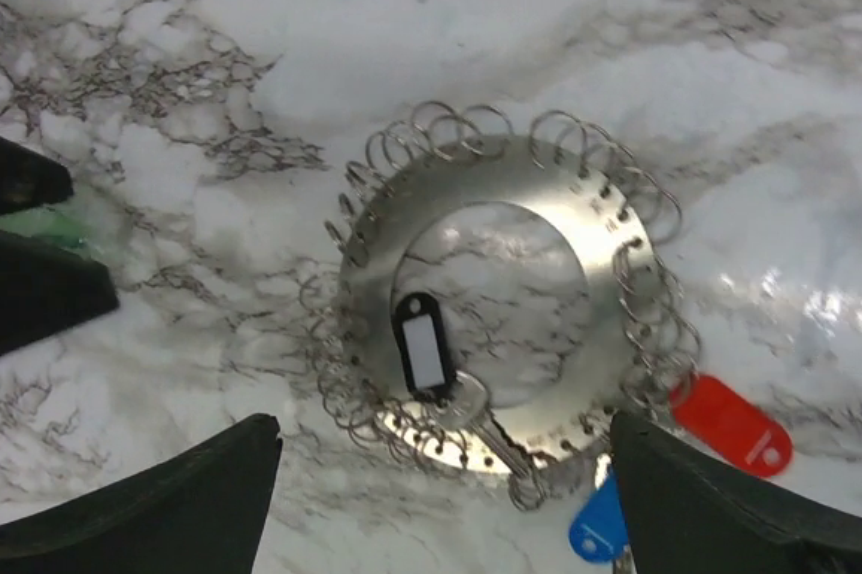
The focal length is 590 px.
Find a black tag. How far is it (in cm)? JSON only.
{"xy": [425, 363], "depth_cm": 25.5}
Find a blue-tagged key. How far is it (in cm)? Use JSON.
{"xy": [598, 537], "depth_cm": 23.6}
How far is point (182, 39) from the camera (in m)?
0.286
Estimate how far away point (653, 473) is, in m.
0.112
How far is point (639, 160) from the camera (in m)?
0.224
